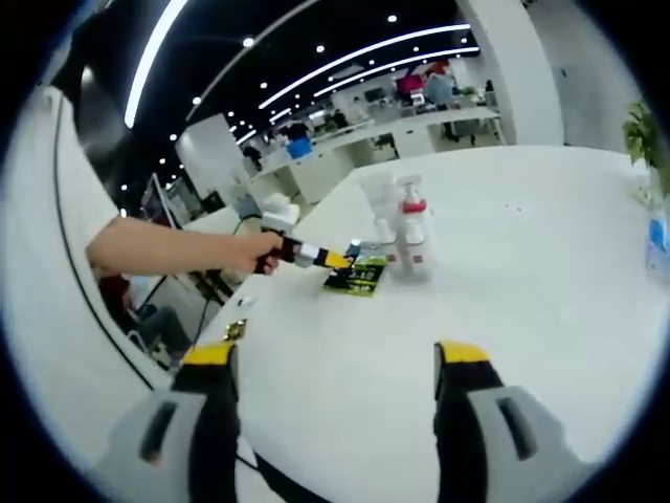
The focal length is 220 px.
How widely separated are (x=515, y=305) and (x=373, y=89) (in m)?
6.09

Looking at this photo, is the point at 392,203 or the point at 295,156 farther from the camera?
the point at 295,156

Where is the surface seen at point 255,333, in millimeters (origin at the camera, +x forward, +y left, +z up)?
(407, 166, -175)

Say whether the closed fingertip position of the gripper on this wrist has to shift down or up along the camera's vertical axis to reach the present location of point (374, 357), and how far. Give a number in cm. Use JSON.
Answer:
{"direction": "down", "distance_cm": 9.7}

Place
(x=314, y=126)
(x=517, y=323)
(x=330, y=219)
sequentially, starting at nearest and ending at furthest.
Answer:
(x=517, y=323)
(x=330, y=219)
(x=314, y=126)

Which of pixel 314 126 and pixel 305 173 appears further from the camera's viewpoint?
pixel 314 126

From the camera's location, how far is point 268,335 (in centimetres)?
39.0

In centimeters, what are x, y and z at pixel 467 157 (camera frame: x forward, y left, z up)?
(71.6, -52.8, 36.7)

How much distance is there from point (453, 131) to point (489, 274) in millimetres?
3262

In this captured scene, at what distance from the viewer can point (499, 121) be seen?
169.9 cm

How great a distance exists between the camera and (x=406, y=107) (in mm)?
2908

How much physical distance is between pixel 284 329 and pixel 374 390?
21.6 centimetres

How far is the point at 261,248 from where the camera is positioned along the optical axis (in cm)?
34.5

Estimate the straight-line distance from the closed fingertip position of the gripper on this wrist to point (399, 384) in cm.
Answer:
16.8

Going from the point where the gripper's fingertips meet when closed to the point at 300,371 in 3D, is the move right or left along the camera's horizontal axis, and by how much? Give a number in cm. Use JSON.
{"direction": "left", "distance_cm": 6.7}

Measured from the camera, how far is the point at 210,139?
11.585ft

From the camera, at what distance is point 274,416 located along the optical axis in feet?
0.80

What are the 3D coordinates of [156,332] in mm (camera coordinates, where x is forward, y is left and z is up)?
(1111, 1320, -615)

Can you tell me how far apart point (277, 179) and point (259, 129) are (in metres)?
2.01

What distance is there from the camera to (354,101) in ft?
15.96

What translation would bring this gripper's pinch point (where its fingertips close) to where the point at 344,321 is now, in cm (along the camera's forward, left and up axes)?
(22.6, -0.3, -6.6)

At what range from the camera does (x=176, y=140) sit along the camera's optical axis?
128.77 inches

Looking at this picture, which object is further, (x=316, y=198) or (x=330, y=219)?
(x=316, y=198)

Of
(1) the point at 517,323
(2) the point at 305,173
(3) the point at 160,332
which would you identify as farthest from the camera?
(2) the point at 305,173

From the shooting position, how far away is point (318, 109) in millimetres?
4904

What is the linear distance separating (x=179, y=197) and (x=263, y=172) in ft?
7.58

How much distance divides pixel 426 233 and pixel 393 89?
5997mm
